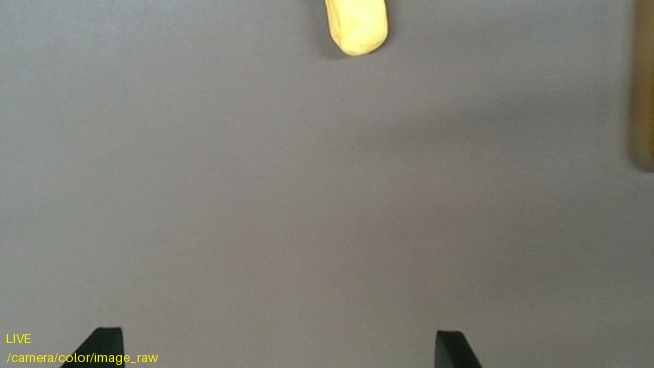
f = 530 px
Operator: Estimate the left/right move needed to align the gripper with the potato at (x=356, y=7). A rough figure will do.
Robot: right by 50 millimetres
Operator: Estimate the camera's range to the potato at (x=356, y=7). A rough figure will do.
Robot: approximately 501 millimetres
